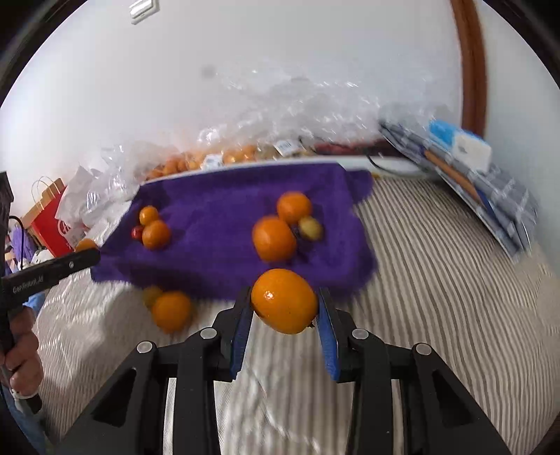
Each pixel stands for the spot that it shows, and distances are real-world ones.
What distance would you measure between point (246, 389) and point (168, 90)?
0.601 m

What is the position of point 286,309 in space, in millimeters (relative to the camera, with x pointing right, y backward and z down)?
(1, -100, 34)

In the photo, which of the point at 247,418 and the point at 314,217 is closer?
the point at 247,418

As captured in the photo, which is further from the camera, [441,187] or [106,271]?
[441,187]

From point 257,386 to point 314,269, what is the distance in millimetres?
100

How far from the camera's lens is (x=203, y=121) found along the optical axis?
1.434 feet

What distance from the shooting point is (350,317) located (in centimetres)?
8.9

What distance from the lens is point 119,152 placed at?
30.2 cm

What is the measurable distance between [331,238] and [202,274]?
0.126m

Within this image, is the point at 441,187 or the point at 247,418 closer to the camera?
the point at 247,418

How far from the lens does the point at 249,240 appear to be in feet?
0.789

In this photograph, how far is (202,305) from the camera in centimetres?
19.0

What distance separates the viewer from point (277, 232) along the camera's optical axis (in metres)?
0.187

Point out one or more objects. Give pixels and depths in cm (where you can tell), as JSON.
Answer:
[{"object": "striped cover", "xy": [438, 280], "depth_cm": 16.9}, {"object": "towel", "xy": [224, 207], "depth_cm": 30.5}, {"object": "greenish fruit", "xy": [152, 296], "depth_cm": 17.8}, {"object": "yellow-green fruit", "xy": [310, 228], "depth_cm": 21.6}, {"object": "blue-white box", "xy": [462, 145]}, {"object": "red paper bag", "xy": [49, 221]}]

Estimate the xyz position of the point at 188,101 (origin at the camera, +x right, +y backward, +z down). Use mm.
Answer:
(-230, -407, -331)

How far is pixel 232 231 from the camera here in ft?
0.849

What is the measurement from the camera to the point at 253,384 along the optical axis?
5.14 inches

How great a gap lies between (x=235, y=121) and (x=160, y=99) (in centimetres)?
22.9
